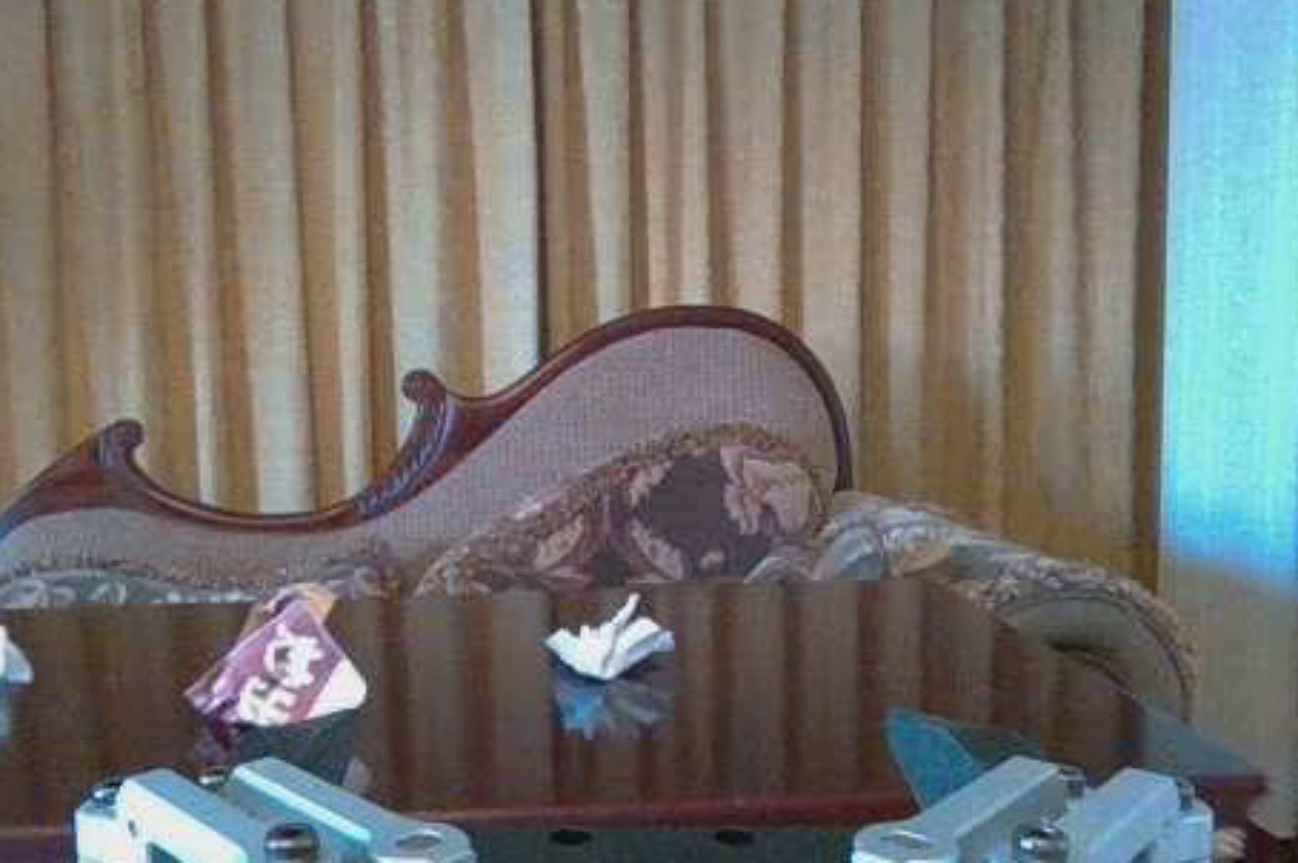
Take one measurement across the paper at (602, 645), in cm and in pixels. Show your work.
Actual size ≈ 6.1 cm
Opposite edges: (568, 662), (653, 622)
Size in the image = √((653 − 568)² + (662 − 622)²) = 94 px
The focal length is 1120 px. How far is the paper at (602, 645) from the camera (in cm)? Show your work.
Distance from the camera = focal length × actual size ÷ size in the image = 1120 × 6.1 ÷ 94 = 72.7 cm
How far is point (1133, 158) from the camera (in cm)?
270.1
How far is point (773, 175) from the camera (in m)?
2.679
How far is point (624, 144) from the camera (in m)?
2.637
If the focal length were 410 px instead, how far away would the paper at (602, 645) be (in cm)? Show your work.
Distance from the camera = focal length × actual size ÷ size in the image = 410 × 6.1 ÷ 94 = 26.6 cm
